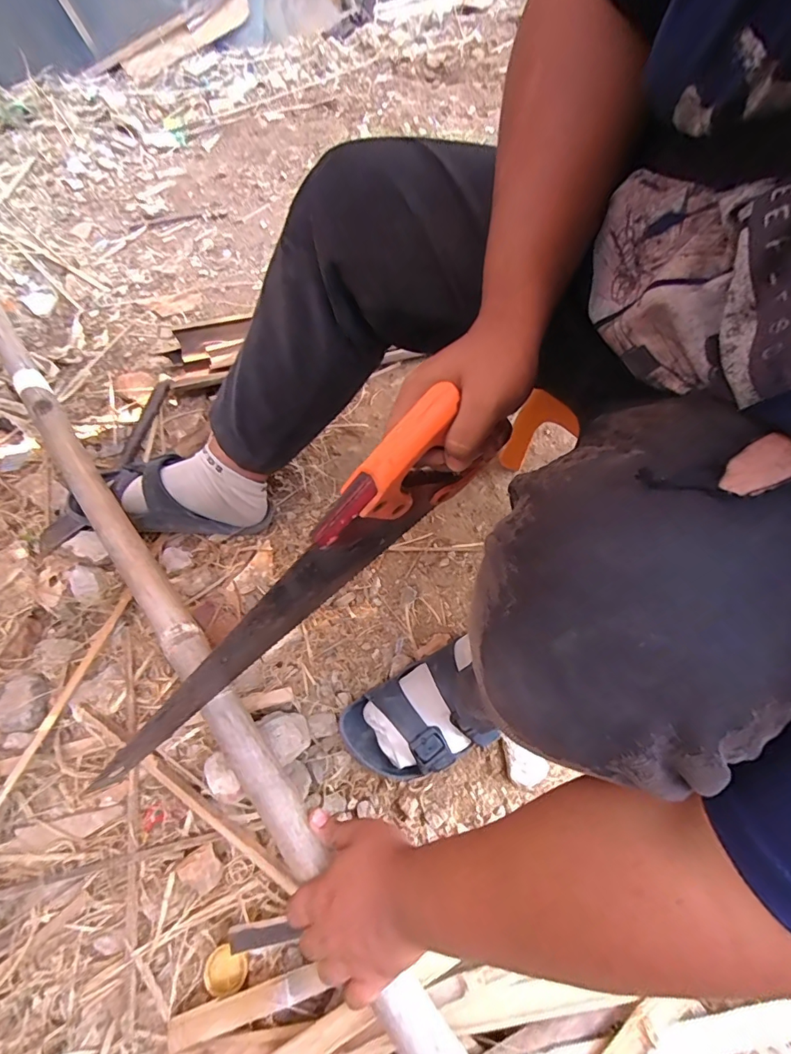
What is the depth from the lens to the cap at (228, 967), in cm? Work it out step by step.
Edge pixels: (225, 943), (225, 997)
Real span across the line of sight ≈ 5.2 cm
Span in pixels = 997 − 943 = 54 px
Focal length ≈ 460 px
Depth = focal length × real span ÷ span in pixels = 460 × 5.2 ÷ 54 = 44.3 cm
